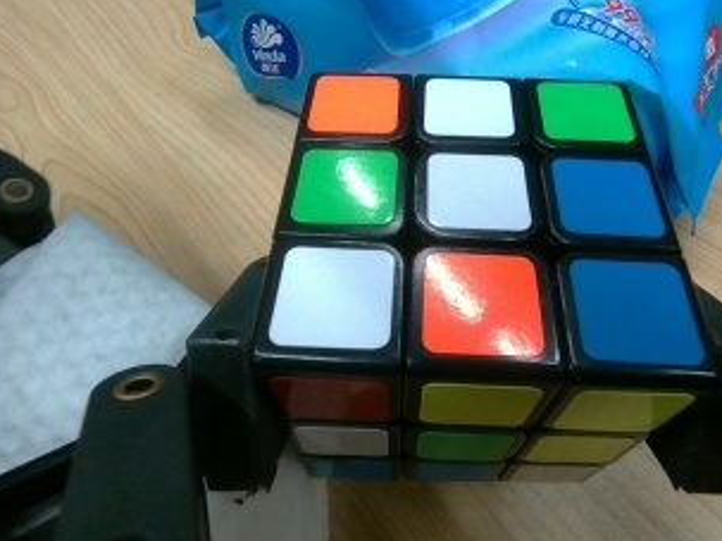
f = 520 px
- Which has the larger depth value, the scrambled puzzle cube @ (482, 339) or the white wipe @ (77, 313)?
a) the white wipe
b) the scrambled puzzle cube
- a) the white wipe
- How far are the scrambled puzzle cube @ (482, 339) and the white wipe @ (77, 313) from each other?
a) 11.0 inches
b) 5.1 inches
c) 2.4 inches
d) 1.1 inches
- c) 2.4 inches
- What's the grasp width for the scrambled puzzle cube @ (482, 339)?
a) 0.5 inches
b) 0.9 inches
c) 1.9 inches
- c) 1.9 inches
